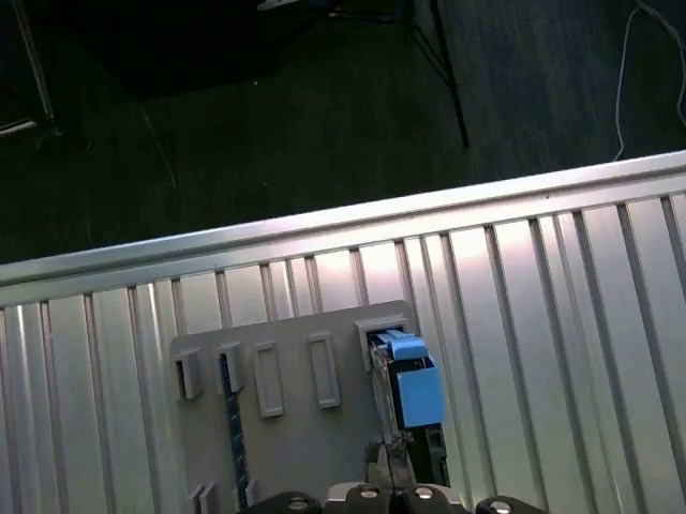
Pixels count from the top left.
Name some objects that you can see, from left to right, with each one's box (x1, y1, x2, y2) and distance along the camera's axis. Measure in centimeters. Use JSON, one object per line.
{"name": "gray plastic holder plate", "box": [170, 301, 417, 512], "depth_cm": 34.9}
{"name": "black tripod stand", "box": [327, 0, 469, 148], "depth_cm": 111.8}

